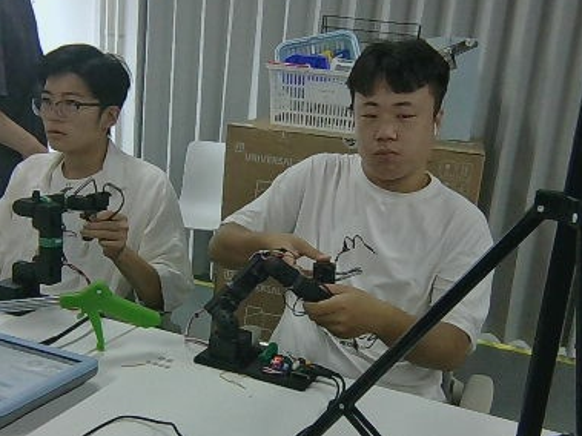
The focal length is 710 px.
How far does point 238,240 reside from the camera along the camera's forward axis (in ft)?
5.29

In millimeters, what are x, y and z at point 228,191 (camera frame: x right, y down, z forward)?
(-234, -99, 2662)

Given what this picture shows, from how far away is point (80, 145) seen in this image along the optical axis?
1679 millimetres

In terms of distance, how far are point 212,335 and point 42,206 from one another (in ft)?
1.32

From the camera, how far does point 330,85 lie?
8.605ft

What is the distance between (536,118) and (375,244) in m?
1.90

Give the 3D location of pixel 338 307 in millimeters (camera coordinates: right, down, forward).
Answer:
(92, 174, 1377)

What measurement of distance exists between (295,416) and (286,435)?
5.3 cm

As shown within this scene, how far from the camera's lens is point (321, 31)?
3.29 m

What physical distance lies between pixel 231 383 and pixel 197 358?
0.10 m

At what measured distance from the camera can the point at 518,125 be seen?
123.57 inches

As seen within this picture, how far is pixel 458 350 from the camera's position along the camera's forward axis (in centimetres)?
148.2

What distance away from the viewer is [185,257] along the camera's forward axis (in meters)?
1.70

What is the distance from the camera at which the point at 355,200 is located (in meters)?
1.52

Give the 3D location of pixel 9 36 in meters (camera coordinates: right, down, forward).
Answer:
(-0.818, -0.529, 2.113)

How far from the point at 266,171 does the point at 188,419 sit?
1.68 meters

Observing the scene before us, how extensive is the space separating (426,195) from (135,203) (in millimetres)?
661

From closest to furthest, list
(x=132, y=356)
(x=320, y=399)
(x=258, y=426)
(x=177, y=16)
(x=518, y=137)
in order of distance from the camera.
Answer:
(x=258, y=426) → (x=320, y=399) → (x=132, y=356) → (x=518, y=137) → (x=177, y=16)

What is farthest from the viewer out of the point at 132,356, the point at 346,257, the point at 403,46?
the point at 346,257

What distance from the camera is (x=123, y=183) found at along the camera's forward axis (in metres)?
1.68

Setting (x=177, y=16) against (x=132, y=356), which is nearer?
(x=132, y=356)

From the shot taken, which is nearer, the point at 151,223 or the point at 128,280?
the point at 128,280

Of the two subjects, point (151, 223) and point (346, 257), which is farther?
point (151, 223)
